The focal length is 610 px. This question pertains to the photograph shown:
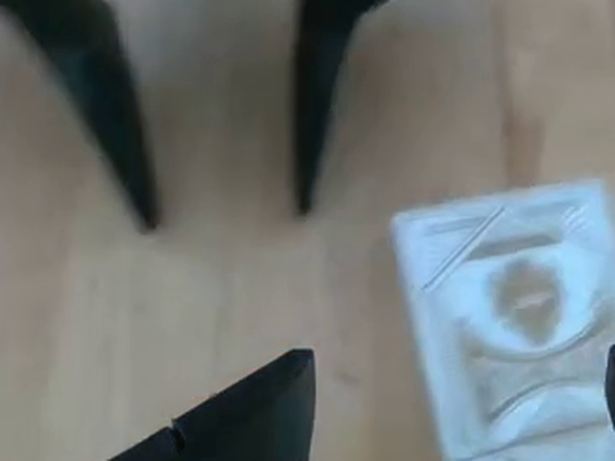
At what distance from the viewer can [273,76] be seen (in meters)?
0.219

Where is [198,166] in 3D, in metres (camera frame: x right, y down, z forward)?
(-0.034, -0.021, 0.209)

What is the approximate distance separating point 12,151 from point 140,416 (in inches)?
3.86

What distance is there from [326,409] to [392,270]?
4.7cm

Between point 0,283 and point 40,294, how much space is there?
0.013 meters

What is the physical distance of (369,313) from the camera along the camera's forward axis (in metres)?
0.186

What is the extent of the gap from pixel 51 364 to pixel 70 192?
0.179 ft

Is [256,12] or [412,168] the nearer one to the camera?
[412,168]

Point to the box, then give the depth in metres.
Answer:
(533, 354), 0.161 metres

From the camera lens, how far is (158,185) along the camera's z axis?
8.15 inches

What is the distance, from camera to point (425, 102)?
0.212 meters

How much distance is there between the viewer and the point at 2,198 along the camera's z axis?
0.209m

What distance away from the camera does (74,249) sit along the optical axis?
20.1 centimetres

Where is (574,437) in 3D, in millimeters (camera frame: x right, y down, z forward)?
(71, 56, 152)

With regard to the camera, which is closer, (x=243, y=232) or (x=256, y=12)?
(x=243, y=232)

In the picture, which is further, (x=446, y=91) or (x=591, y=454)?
(x=446, y=91)

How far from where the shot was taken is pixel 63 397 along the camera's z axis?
185 millimetres

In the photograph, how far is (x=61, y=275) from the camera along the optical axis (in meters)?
0.198
